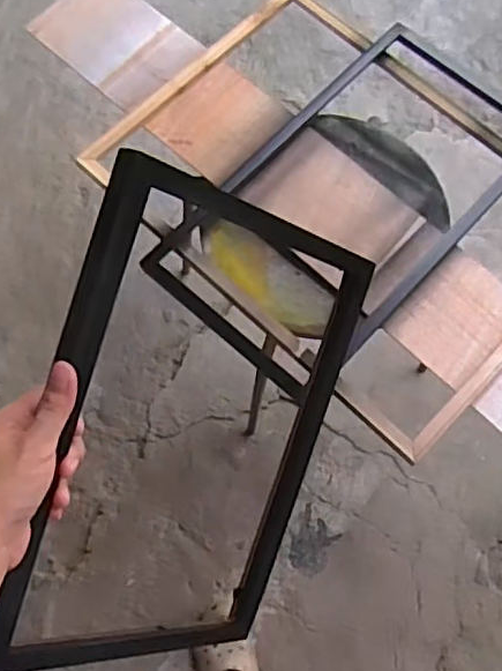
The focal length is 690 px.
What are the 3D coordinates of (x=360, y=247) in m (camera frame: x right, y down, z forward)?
(0.161, -0.128, 1.018)

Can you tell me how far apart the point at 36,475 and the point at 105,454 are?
94.7 cm

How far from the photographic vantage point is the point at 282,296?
1.036m

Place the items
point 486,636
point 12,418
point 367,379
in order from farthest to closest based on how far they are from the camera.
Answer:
point 367,379
point 486,636
point 12,418

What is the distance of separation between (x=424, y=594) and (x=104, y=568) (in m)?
0.611

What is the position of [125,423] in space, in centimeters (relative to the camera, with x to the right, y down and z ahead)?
(-25.4, 17.8, 139.7)

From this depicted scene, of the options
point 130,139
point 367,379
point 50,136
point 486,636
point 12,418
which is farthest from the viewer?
point 50,136

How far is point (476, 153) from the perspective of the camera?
1565 mm

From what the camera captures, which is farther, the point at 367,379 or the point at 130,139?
the point at 367,379

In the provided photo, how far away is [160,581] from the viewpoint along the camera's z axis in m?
1.287

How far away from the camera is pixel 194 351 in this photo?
1432mm

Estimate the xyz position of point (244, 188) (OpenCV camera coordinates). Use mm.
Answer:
(-10, -222, 1067)

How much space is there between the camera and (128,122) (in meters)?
1.109

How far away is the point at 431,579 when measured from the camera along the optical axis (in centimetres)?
129.2

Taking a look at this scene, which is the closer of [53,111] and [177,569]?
[177,569]

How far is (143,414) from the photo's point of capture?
140.6 centimetres

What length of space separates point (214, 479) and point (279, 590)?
245 millimetres

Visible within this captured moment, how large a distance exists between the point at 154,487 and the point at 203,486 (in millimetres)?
98

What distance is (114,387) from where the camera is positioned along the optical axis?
141.0 centimetres

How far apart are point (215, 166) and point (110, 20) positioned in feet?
1.129

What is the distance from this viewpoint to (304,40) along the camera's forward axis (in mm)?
1663

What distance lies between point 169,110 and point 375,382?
665mm

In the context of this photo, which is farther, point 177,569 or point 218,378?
point 218,378
